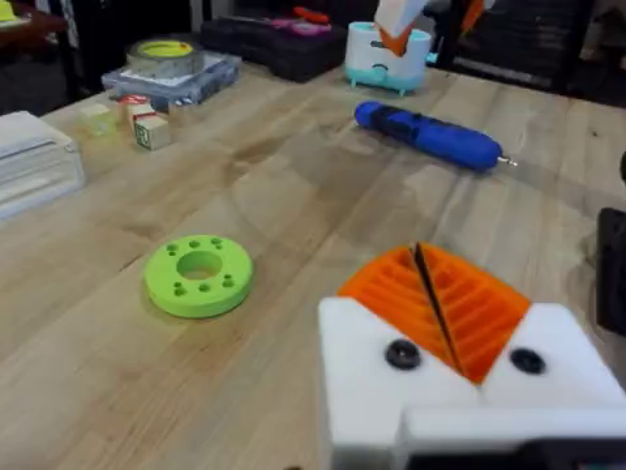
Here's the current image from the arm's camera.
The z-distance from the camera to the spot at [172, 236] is 45 centimetres.
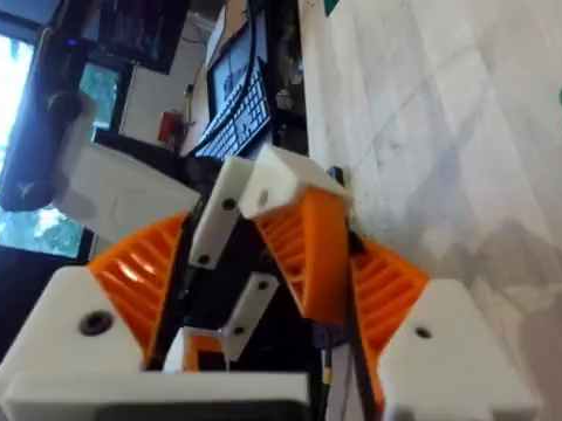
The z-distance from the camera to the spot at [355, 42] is 54 centimetres.
